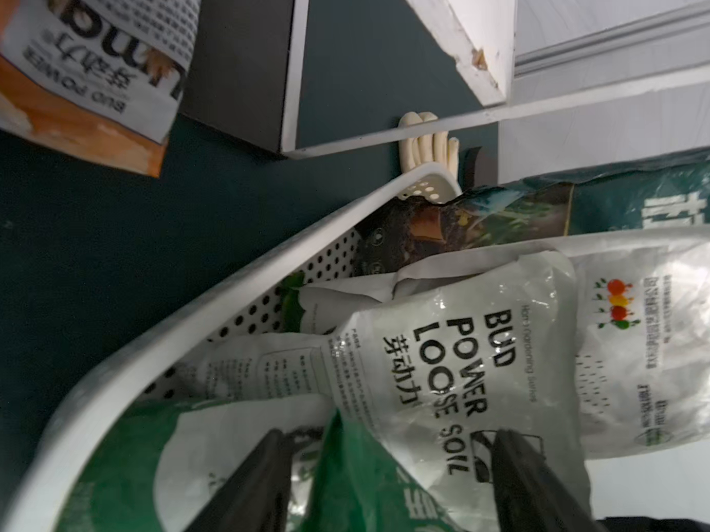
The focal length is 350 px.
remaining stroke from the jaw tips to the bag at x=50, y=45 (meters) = 0.062
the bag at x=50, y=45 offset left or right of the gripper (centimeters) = left: 10.7
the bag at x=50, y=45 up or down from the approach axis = up
